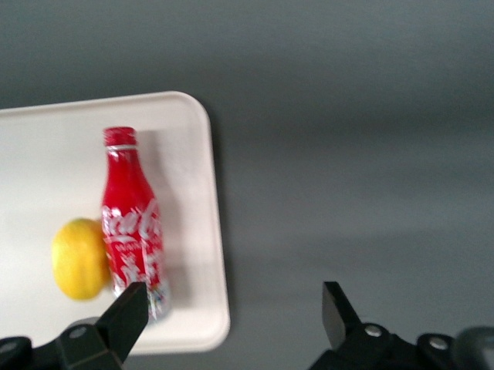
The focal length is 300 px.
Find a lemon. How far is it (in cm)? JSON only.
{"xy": [79, 262], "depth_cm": 26.8}
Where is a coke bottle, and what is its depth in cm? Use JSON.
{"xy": [131, 223], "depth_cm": 26.1}
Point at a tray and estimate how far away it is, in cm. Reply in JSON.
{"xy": [52, 149], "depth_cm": 31.0}
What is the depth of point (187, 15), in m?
0.296
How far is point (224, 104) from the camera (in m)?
0.302
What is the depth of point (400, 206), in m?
0.304
